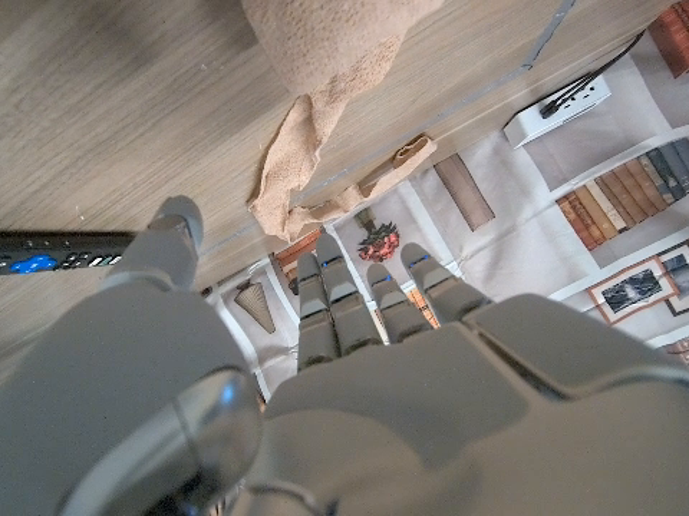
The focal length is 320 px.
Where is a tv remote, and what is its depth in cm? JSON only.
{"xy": [3, 252], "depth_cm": 22.1}
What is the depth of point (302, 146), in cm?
30.3
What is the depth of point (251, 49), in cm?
17.8
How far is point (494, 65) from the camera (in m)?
0.34
